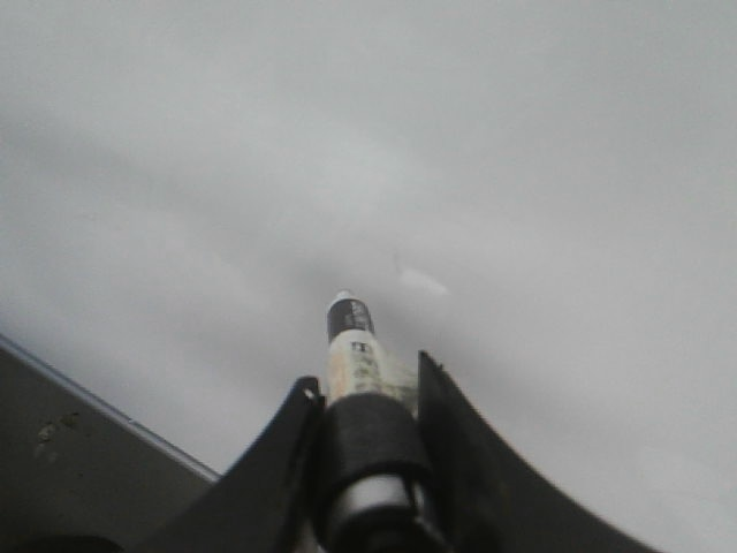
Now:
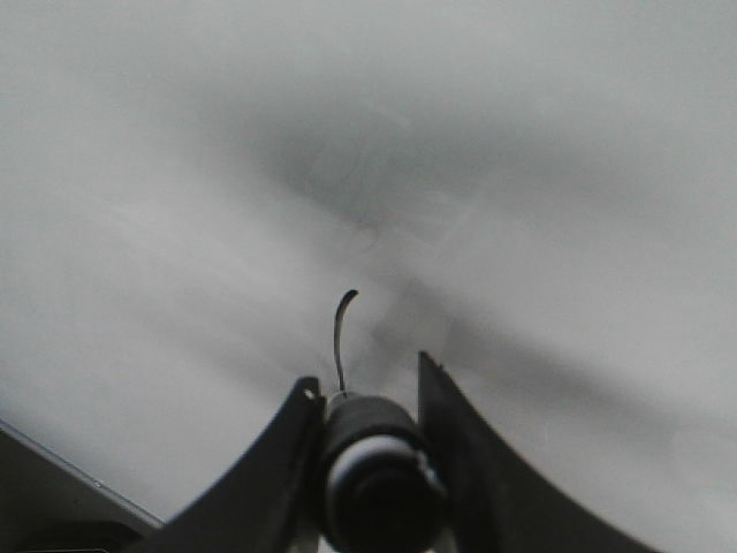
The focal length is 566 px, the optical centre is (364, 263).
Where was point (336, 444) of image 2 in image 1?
on the gripper
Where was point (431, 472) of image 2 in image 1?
on the gripper
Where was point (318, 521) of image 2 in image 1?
on the gripper
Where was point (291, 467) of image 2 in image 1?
on the gripper
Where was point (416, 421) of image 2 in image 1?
on the gripper
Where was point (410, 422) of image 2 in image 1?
on the gripper
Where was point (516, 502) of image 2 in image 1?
on the gripper
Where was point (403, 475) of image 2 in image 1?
on the gripper
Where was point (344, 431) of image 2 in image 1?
on the gripper
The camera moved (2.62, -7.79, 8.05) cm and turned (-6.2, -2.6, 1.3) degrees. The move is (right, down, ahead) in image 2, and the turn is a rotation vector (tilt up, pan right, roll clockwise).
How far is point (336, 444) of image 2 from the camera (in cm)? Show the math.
Match in image 1: it moves with the camera, so can't triangulate
Depth by eye ≈ 8.6 cm
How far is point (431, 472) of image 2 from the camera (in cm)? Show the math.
Match in image 1: it moves with the camera, so can't triangulate
Depth by eye ≈ 8.0 cm
